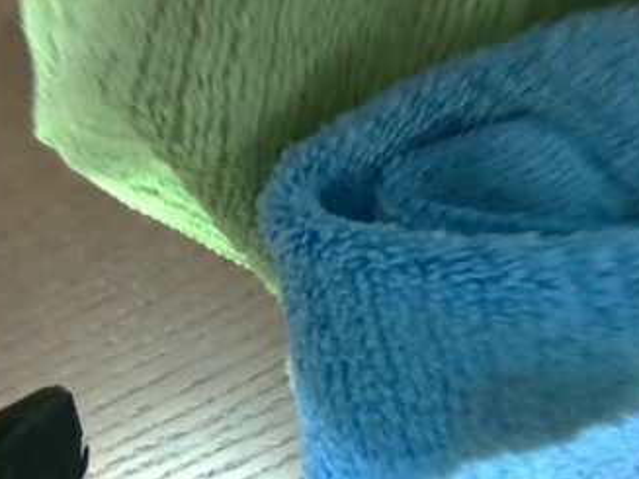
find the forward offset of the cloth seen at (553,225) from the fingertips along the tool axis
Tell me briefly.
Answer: Approx. 25 mm.
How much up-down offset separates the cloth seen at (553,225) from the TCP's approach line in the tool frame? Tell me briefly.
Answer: Approximately 23 mm up.
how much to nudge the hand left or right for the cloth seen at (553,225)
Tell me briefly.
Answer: 30 mm right or so.
